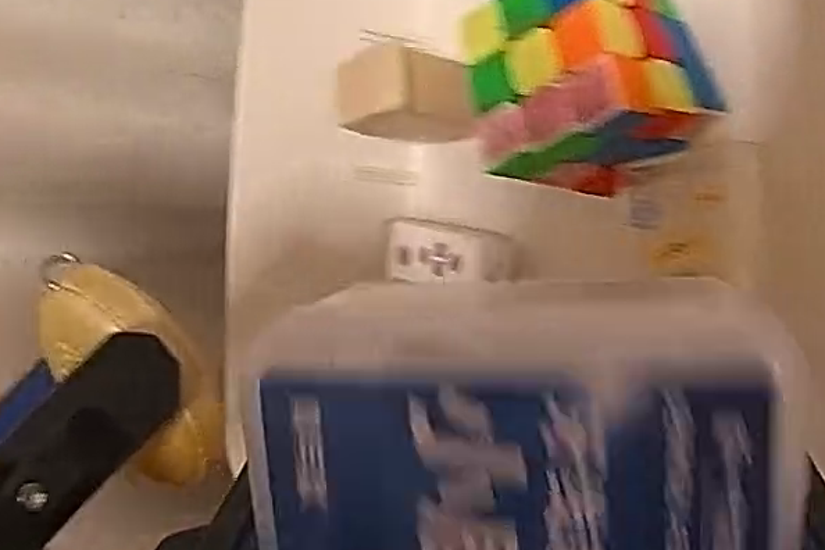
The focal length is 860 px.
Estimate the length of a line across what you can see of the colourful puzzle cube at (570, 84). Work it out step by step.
True size ~ 7.5 cm
Endpoints: (479, 139), (681, 18)
Apparent size = sqrt((681 - 479)**2 + (139 - 18)**2) = 235 px
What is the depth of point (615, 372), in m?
0.08
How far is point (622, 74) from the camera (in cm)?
23.3
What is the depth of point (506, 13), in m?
0.26
